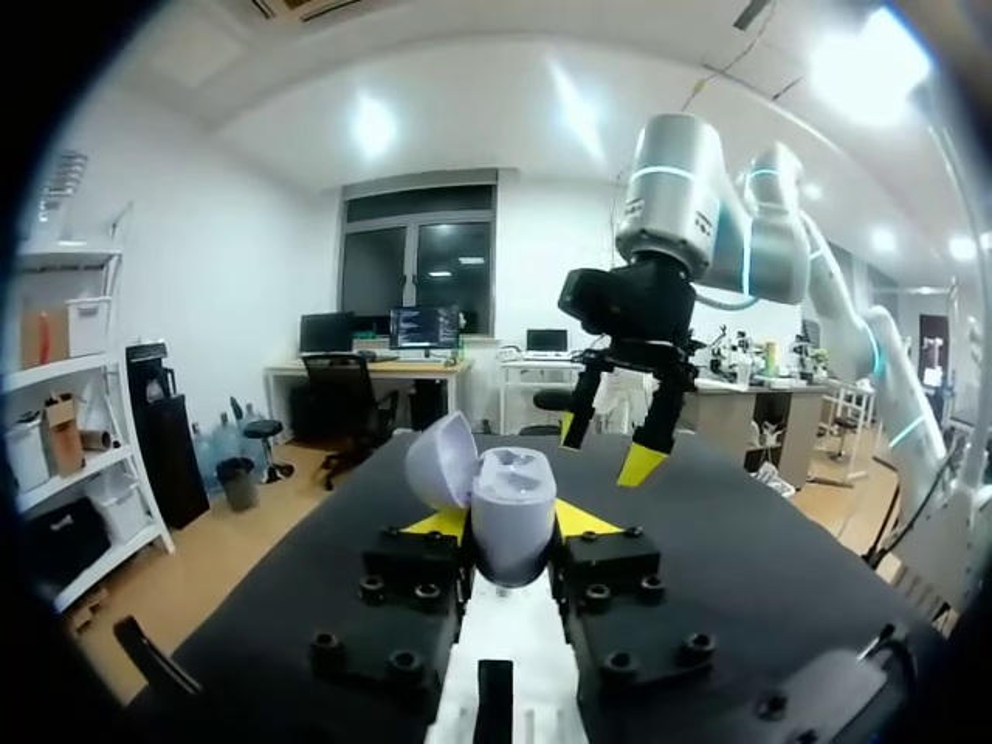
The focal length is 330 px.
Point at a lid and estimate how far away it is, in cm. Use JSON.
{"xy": [442, 473], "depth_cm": 9.6}
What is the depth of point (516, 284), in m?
2.800
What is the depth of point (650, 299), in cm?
23.4
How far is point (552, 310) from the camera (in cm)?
280.8
